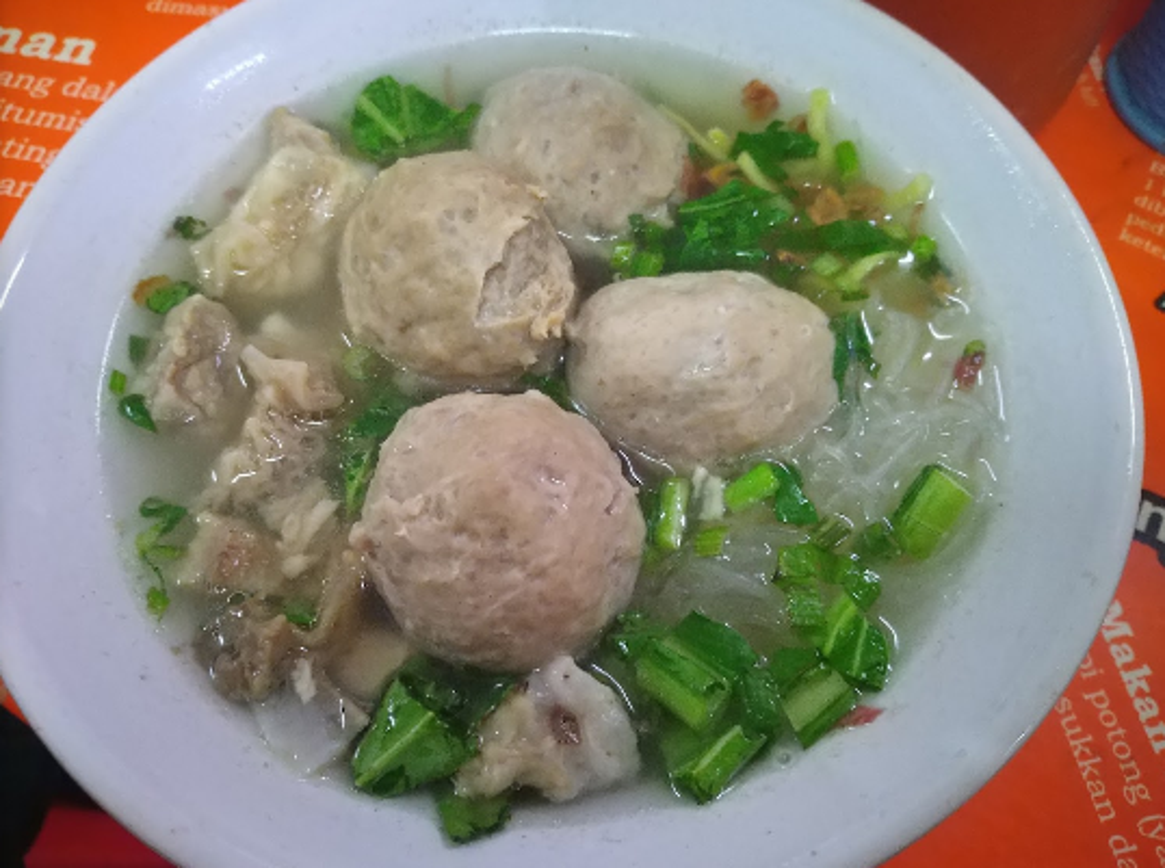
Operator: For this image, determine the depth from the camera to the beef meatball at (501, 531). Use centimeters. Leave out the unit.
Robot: 18.7
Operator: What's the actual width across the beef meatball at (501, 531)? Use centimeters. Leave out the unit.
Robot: 4.3
